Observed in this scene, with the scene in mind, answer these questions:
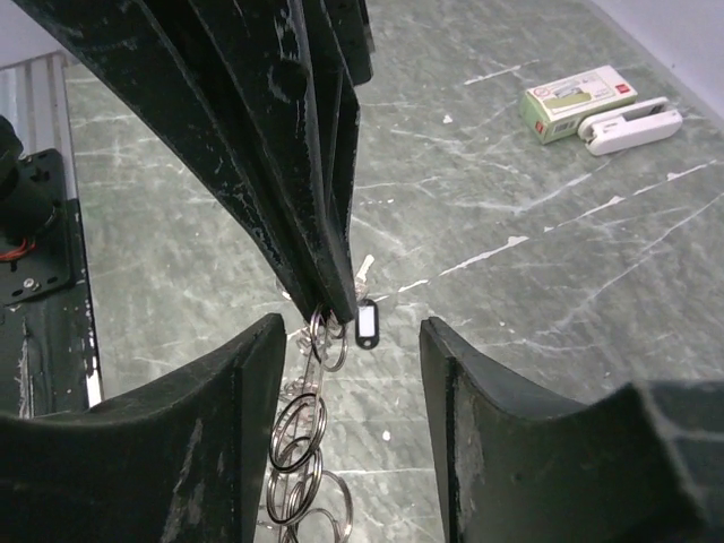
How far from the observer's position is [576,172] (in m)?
0.484

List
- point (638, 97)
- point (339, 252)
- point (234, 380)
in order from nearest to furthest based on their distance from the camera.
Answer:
point (234, 380), point (339, 252), point (638, 97)

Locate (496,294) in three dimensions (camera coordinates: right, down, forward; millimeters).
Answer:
(119, 25, 424)

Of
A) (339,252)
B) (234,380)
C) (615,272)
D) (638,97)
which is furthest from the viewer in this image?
(638,97)

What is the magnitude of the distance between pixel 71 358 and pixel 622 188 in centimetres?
58.0

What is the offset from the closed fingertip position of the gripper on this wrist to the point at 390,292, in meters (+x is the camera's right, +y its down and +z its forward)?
(0.023, 0.006, 0.282)

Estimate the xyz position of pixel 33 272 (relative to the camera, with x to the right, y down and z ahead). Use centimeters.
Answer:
(-34.8, 0.4, 45.4)

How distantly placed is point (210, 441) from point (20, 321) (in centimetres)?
49.0

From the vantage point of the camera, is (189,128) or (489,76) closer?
(189,128)

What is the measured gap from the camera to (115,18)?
0.082 metres

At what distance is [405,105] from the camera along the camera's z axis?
21.39 inches

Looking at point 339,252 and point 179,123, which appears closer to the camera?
point 179,123

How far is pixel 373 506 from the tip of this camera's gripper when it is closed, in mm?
261

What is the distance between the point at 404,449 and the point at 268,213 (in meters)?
0.300

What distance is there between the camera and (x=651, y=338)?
1.296 feet

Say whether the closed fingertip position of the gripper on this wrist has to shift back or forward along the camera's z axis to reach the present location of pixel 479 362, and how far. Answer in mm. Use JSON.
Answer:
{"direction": "back", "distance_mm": 50}

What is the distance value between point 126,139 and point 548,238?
1.670 ft

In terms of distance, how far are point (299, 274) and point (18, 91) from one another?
2.273ft

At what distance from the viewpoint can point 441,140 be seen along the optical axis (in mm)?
515

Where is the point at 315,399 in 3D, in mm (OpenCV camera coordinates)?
(-16, 37, 126)

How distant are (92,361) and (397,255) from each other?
309mm

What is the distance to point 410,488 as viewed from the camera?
351 millimetres

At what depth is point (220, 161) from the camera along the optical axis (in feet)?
0.357

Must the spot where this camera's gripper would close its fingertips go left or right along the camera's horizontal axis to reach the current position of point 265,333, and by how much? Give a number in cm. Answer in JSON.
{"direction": "left", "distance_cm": 2.6}

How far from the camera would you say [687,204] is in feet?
1.498

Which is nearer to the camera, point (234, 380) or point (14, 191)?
point (234, 380)

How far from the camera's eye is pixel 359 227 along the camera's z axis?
1.532ft
